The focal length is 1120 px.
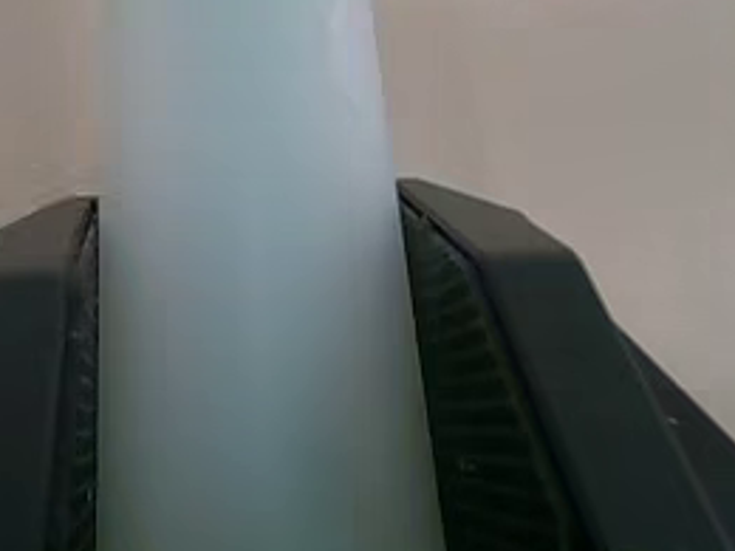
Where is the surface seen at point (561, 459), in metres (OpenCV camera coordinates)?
(0.010, 0.010, 0.065)

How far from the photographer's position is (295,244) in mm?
84

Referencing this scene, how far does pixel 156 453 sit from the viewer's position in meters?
0.08

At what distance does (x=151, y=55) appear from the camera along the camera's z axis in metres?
0.09

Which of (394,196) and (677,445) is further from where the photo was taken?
(394,196)

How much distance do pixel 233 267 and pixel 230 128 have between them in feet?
0.04

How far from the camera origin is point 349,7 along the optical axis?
95 millimetres

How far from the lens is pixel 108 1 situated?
0.09m

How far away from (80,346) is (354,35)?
0.04 meters

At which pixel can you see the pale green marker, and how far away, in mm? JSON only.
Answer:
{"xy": [244, 247], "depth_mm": 83}

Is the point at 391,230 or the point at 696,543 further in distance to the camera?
the point at 391,230

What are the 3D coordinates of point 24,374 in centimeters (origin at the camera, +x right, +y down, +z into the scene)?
(-2.1, 0.6, 6.5)

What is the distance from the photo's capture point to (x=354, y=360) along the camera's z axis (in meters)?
0.08

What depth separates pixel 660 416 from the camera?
0.224 feet

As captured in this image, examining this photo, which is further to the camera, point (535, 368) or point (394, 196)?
point (394, 196)

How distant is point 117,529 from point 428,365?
2.5 cm

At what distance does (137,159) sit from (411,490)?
0.03 metres

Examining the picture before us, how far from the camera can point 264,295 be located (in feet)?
0.27
